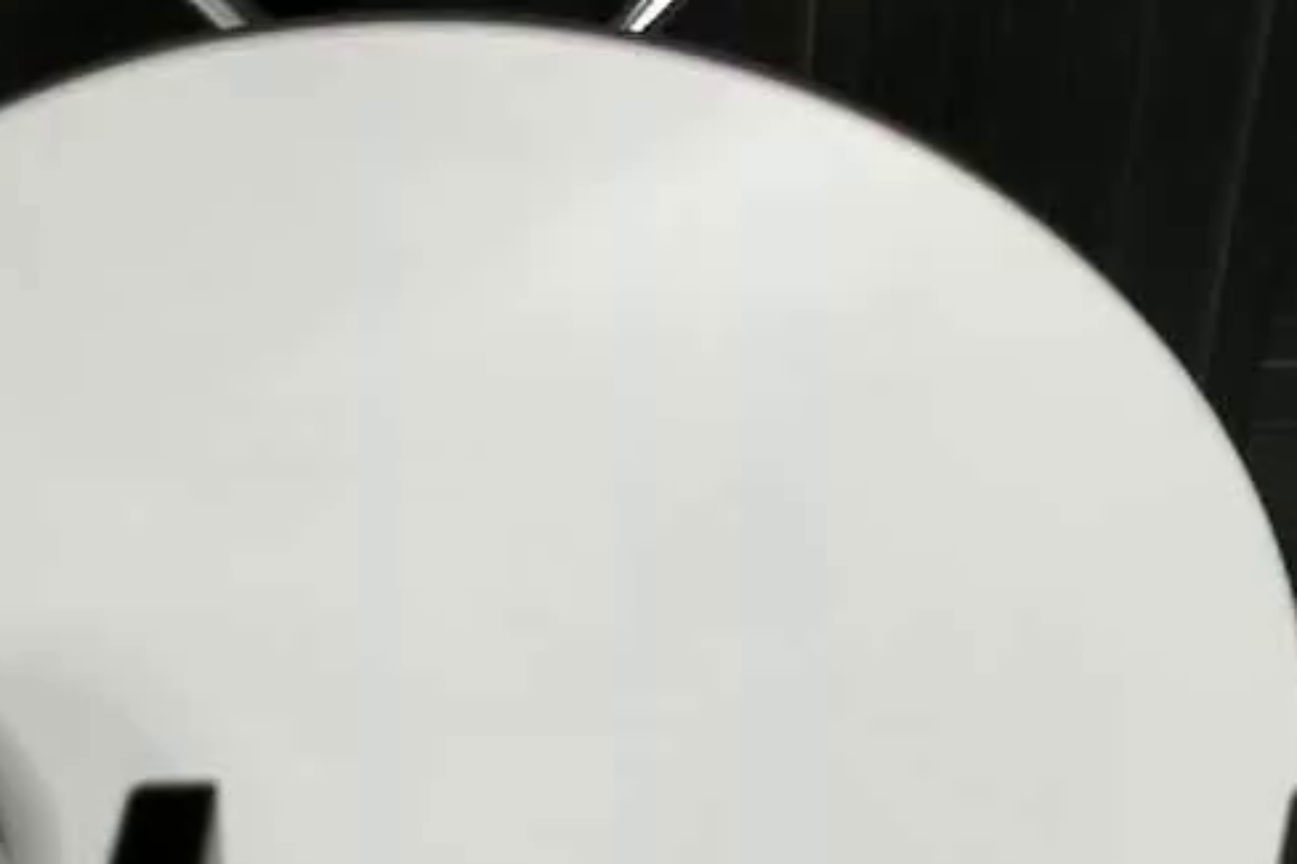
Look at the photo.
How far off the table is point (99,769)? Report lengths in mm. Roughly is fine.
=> 0 mm
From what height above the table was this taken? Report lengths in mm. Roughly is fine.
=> 552 mm
